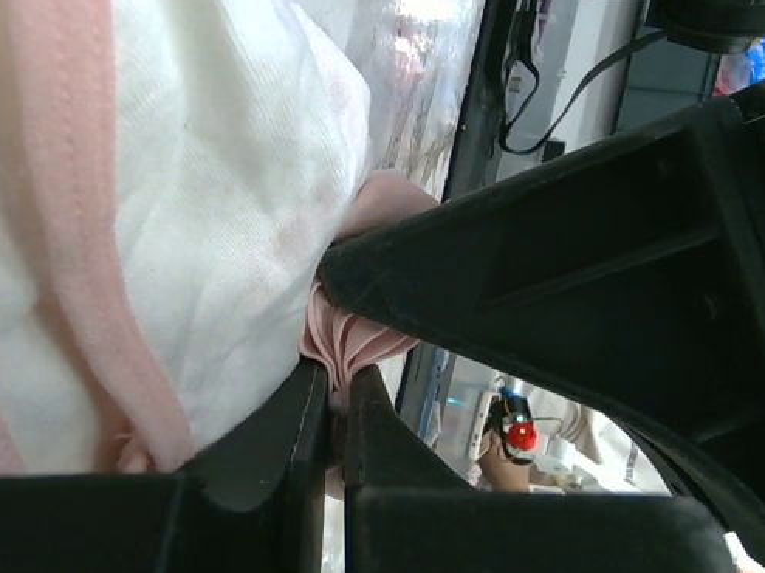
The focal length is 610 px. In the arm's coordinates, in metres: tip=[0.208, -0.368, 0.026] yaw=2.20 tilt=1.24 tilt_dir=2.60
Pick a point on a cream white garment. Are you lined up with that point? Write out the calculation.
Cream white garment: at (242, 109)
Where the gripper would land, going straight down: (335, 378)
Gap right in the picture ≈ -0.034 m
Gap up in the picture ≈ 0.071 m
Picture right, in the arm's axes = (cos(yaw), sin(yaw)) = (cos(2.20), sin(2.20)) = (-0.589, 0.808)
Picture up, in the arm's axes = (-sin(yaw), cos(yaw)) = (-0.808, -0.589)
Move = gap right × picture right + gap up × picture up = -0.034 × (-0.589, 0.808) + 0.071 × (-0.808, -0.589) = (-0.037, -0.069) m
Target = tip + move = (0.208, -0.368) + (-0.037, -0.069) = (0.171, -0.437) m
Distance to move = √((-0.037)² + (-0.069)²) = 0.078 m
Lined up (within 0.02 m)? 0.078 ≥ 0.02, so no
